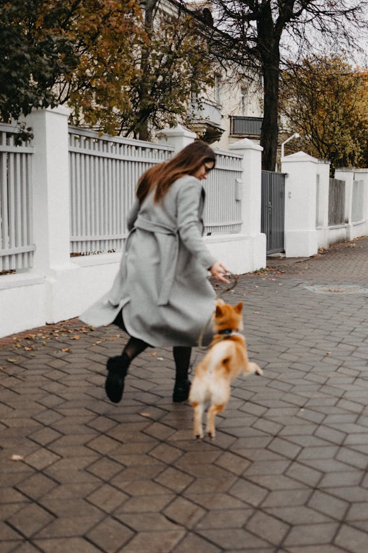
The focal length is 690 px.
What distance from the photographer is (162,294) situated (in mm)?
4394

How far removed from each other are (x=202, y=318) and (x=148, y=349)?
2.24 metres

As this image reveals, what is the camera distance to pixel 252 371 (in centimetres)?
410

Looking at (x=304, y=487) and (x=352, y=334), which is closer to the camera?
(x=304, y=487)

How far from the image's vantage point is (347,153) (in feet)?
86.4

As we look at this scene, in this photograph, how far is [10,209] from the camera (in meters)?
7.26

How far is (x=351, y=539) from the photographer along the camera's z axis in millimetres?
2987

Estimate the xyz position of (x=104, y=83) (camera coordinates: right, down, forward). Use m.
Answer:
(-1.04, -2.51, 8.95)

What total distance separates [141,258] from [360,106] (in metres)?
22.5

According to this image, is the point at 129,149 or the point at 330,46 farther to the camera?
the point at 330,46

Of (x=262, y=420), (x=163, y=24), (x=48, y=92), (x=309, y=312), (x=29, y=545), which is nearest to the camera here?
(x=29, y=545)

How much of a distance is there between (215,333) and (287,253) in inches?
520

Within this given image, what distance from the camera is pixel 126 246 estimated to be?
4645mm

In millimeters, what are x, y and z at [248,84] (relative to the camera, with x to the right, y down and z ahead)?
(1944, -5811, 20709)

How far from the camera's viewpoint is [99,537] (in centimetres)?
303

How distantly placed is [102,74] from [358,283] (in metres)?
5.62

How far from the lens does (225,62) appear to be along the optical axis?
19343 mm

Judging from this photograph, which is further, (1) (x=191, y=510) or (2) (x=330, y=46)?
(2) (x=330, y=46)

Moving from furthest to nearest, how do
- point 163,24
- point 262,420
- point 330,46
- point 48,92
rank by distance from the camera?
point 330,46 > point 163,24 > point 48,92 > point 262,420

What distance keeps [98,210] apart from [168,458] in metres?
5.45

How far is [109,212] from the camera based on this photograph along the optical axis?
9158mm

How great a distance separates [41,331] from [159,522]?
14.5ft

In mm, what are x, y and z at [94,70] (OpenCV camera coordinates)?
(-1208, -2768, 9252)
